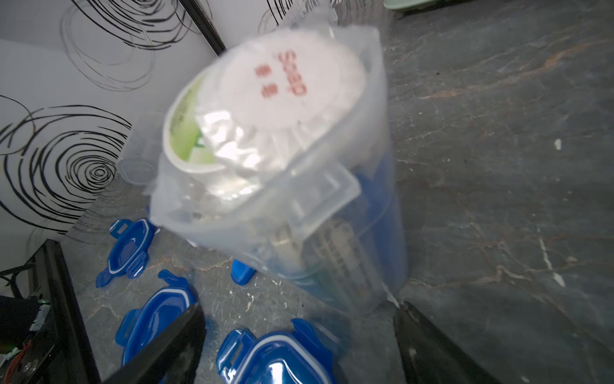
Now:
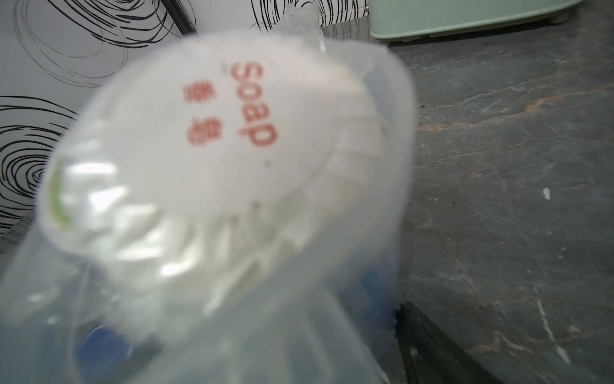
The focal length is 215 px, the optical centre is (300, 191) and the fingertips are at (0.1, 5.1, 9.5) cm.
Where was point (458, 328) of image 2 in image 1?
[465, 266]
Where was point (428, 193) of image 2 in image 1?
[441, 155]
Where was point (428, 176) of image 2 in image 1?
[441, 139]
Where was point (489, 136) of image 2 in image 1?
[503, 96]
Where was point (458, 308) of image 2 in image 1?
[465, 250]
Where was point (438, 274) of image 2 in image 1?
[448, 223]
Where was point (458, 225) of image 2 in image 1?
[469, 181]
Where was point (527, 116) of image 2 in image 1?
[545, 71]
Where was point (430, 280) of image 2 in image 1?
[441, 229]
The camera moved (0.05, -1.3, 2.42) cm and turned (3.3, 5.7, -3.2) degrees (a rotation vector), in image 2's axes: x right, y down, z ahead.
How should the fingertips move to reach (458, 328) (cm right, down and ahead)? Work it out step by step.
In image 1: (465, 266)
Lens distortion: small
Corrected for the turn = (465, 266) rotated by (-3.3, -5.7, 3.2) degrees = (432, 283)
Disparity in y = 283 − 328 = -45 px
Pixels from centre = 283 − 191 = 92 px
Depth = (focal length × move down − pixels from centre × move ahead) / disparity = (215 × (-1.3) − 92 × 2.42) / (-45) = (-279.5 − 222.64) / (-45) = -502.14 / (-45) = 11.2 cm
Right of the camera ≈ 8.3 cm
Down from the camera ≈ 6.7 cm
From the fingertips = (right, down, depth) − fingertips = (8.3, 6.7, 11.2) − (0.1, 5.1, 9.5) = (8.2, 1.6, 1.7) cm
If I closed now, would that point be between the fingertips? no
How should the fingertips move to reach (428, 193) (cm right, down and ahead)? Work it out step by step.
In image 1: (441, 155)
Lens distortion: small, but non-square pixels can throw off triangulation
Estimated depth ≈ 16.9 cm
Right of the camera = (x − centre x) × depth / focal length = (428 − 300) × 16.9 / 215 = 10.1 cm
Down from the camera = (y − centre y) × depth / focal length = (193 − 191) × 16.9 / 215 = 0.2 cm
From the fingertips = (right, down, depth) − fingertips = (10.1, 0.2, 16.9) − (0.1, 5.1, 9.5) = (10.0, -4.9, 7.4) cm
If I closed now, would that point be between the fingertips? no
